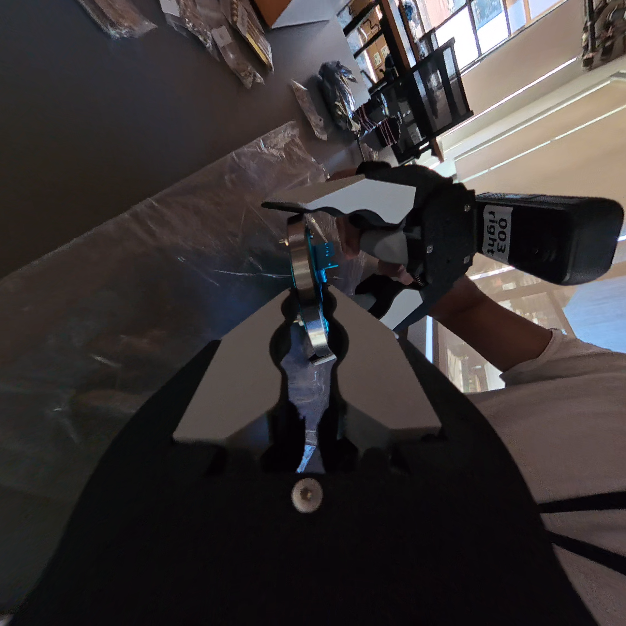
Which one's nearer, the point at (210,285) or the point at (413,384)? point at (413,384)
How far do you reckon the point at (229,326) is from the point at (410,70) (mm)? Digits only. 2320
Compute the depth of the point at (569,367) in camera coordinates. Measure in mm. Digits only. 368
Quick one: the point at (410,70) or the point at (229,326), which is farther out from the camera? point at (410,70)
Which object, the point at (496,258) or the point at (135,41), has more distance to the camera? point at (496,258)
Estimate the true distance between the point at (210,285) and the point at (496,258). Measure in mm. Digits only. 199
